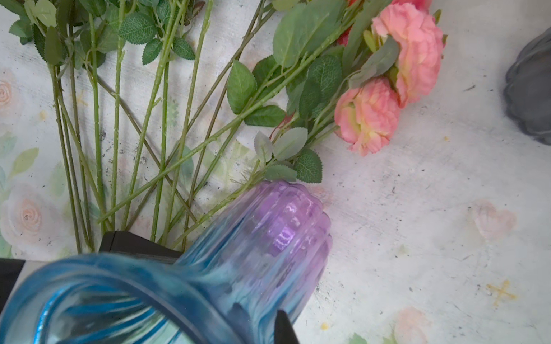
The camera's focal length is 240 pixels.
What's the distance from my viewpoint to the spot at (177, 201)? Use inches. Leave out the unit. Answer: 11.3
I need the actual distance from the spot at (333, 190) to the spot at (467, 144), not the on-screen one. Use inches. Leave out the unit. Answer: 5.3
Which lies at the greater depth: the spot at (485, 42) or the spot at (35, 251)? Answer: spot at (35, 251)
So how far is the spot at (127, 226) from the spot at (96, 177)? Use inches. Leave out the unit. Answer: 3.1
What's the distance to the spot at (127, 226) from the camera position? Use inches. Leave out the unit. Answer: 11.5
Depth of the spot at (96, 177) from the viewer? Use inches. Leave out the unit. Answer: 11.9
